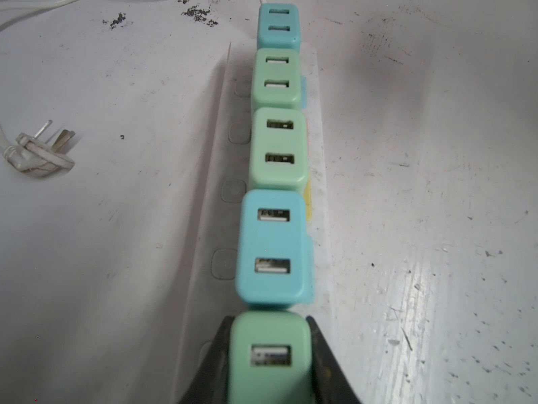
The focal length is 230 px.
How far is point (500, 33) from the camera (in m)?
0.271
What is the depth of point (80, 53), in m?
0.235
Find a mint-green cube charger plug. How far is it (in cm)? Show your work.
Position in the image: (269, 352)
Edges: (229, 357), (311, 357)
Size in pixels = 311 − 229 = 82 px
Real size ≈ 2.5 cm
Distance = focal length × real size / size in pixels = 230 × 2.5 / 82 = 7.0 cm
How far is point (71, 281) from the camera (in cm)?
14.6
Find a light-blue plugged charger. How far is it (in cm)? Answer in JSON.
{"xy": [273, 248], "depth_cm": 8.2}
